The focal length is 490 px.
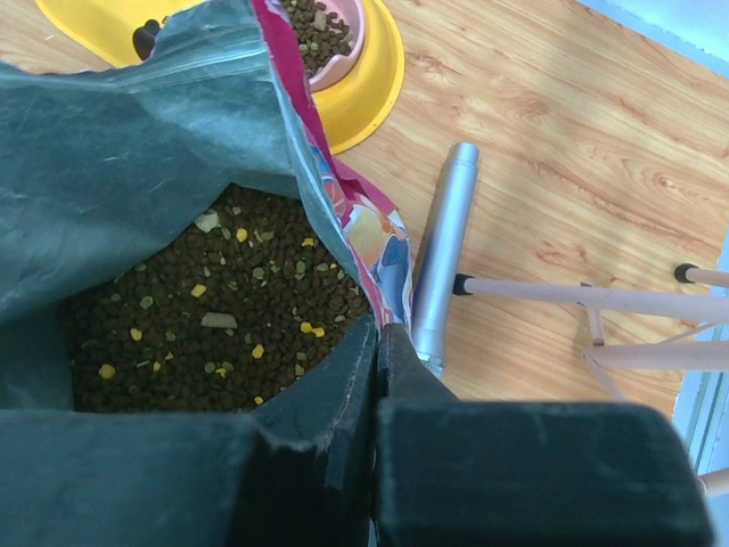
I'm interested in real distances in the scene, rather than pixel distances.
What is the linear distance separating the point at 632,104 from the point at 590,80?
2.06 inches

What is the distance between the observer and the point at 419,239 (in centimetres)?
45.7

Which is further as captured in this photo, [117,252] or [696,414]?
[696,414]

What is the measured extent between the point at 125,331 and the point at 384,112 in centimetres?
29.7

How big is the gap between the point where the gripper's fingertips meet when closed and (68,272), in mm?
178

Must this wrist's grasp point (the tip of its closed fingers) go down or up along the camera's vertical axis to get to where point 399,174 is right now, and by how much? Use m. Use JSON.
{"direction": "up", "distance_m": 0.111}

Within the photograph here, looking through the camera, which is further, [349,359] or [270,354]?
[270,354]

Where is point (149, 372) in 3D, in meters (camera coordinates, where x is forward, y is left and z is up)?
(0.329, 0.139, -0.064)

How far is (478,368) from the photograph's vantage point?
442mm

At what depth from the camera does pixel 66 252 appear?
23.7 cm

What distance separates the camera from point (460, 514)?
29 mm

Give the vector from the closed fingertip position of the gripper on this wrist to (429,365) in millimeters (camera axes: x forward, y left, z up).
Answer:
(245, -49, -57)

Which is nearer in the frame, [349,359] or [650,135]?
[349,359]

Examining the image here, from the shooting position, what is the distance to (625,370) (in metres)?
0.452

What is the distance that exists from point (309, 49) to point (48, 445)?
460 millimetres

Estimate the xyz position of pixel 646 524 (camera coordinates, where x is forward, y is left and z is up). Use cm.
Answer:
(2.8, -1.7, -1.5)

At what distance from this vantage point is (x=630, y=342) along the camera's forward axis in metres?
0.457

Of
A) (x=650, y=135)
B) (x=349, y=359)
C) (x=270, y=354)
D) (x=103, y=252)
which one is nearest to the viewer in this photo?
(x=349, y=359)

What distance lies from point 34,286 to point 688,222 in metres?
0.550

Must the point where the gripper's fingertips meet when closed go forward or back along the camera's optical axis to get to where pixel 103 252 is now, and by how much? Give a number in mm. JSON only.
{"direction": "forward", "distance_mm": 105}

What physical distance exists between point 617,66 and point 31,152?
1.757ft

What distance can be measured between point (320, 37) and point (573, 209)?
292mm

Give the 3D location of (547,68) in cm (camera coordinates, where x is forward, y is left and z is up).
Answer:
(49.6, -19.2, 21.4)

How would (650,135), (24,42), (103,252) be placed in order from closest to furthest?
(103,252)
(24,42)
(650,135)

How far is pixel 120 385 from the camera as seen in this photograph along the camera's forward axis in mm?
323

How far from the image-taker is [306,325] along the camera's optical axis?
34.2cm

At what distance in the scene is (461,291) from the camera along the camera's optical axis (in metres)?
0.432
